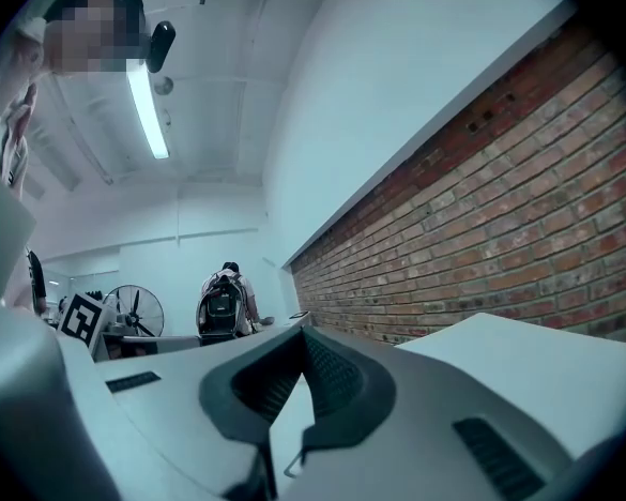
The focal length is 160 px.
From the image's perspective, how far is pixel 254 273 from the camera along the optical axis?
2.243 m

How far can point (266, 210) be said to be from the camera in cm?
268.0

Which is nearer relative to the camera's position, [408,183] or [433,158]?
[433,158]

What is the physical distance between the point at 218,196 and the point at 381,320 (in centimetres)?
283.0

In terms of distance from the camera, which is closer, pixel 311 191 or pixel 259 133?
pixel 311 191

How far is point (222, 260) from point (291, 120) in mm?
1985

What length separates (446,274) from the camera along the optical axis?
21.81 inches

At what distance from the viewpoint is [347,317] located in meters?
1.223

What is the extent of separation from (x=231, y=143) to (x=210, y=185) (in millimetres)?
851

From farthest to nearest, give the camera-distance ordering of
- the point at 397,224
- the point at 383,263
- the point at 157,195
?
1. the point at 157,195
2. the point at 383,263
3. the point at 397,224

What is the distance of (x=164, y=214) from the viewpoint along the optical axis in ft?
6.278

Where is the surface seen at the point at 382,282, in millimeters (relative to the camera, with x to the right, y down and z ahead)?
(399, 181, 879)

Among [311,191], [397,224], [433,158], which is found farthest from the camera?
[311,191]

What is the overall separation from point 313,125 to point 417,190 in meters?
0.911

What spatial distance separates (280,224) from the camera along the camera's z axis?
6.657ft

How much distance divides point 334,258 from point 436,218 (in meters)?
0.827

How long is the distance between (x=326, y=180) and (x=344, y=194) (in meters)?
0.207

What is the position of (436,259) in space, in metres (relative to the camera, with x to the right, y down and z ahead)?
(0.521, 0.039, 0.593)

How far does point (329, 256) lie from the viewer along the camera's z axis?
4.510 feet

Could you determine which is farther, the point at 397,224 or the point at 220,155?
the point at 220,155

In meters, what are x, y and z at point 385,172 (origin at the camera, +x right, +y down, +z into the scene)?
(0.342, -0.360, 0.677)

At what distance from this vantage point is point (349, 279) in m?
1.159

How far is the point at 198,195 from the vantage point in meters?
2.242
